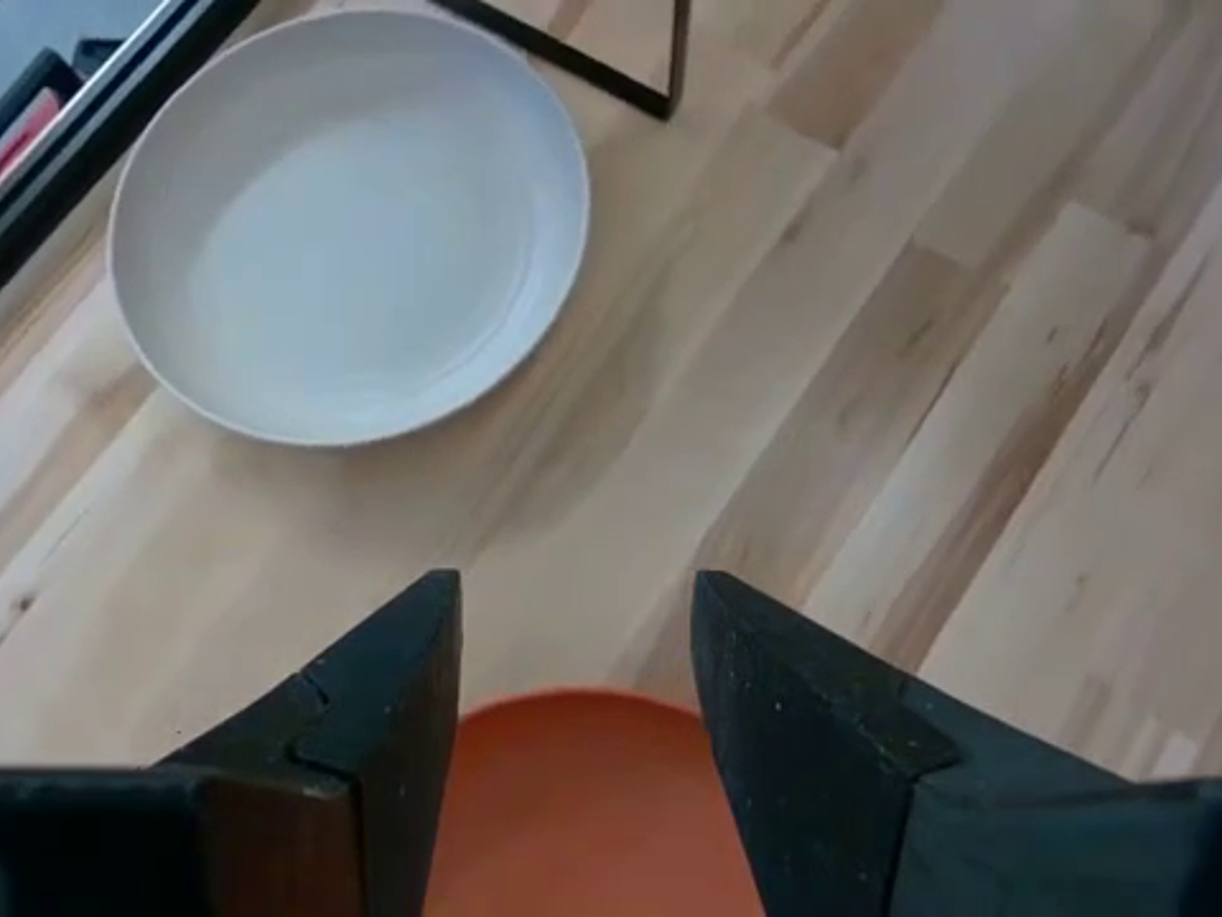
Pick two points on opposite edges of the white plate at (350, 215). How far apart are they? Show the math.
True size ≈ 19.8 cm
Opposite edges: (113, 227), (586, 227)
Size in the image = 586 − 113 = 473 px
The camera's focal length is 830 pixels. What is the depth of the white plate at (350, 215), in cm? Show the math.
Depth = focal length × true size ÷ size in the image = 830 × 19.8 ÷ 473 = 34.7 cm
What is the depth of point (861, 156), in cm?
35.1
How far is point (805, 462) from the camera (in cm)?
31.9
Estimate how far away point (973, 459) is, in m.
0.31
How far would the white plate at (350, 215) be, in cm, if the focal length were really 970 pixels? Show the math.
Depth = focal length × true size ÷ size in the image = 970 × 19.8 ÷ 473 = 40.6 cm
